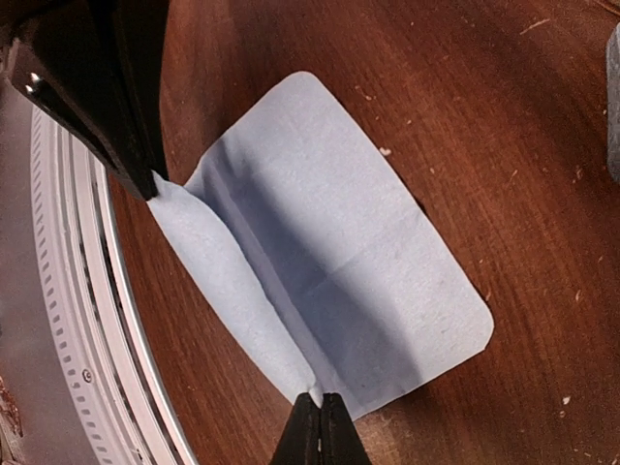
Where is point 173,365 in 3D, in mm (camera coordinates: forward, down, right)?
(155, 72, -75)

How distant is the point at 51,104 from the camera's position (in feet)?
0.285

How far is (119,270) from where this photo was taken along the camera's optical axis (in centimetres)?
17.4

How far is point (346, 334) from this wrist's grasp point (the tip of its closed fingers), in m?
0.034

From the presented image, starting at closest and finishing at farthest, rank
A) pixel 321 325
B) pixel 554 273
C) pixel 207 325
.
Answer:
pixel 554 273
pixel 321 325
pixel 207 325

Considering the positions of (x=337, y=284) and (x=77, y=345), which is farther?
(x=77, y=345)

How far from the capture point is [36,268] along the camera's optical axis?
0.220 meters

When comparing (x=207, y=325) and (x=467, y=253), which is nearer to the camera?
(x=467, y=253)

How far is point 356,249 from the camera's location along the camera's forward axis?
121 mm

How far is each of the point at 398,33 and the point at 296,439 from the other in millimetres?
148

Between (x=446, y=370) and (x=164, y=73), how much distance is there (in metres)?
0.212

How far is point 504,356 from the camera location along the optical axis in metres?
0.099

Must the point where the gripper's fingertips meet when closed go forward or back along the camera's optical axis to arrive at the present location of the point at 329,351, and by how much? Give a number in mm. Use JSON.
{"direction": "forward", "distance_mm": 31}

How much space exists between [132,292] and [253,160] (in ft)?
0.352

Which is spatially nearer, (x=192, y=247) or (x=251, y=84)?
(x=192, y=247)

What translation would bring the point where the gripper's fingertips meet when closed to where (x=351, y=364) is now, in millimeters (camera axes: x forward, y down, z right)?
(28, -3, 12)

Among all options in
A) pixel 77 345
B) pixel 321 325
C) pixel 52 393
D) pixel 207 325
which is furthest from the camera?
pixel 52 393

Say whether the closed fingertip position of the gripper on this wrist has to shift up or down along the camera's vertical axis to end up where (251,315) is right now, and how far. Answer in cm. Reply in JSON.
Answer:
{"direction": "up", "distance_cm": 2.4}

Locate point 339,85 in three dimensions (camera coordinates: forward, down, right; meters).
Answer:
(0.128, -0.060, 0.010)

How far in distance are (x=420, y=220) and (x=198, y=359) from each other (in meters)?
0.123

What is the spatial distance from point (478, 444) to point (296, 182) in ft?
0.424

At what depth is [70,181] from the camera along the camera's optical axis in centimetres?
20.3

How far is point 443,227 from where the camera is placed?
0.364 feet

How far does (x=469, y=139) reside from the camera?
108 millimetres

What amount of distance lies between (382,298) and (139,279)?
133 millimetres

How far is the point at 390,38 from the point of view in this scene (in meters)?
0.120

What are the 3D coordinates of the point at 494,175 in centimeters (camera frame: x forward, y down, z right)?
(10.4, -1.9, 6.4)
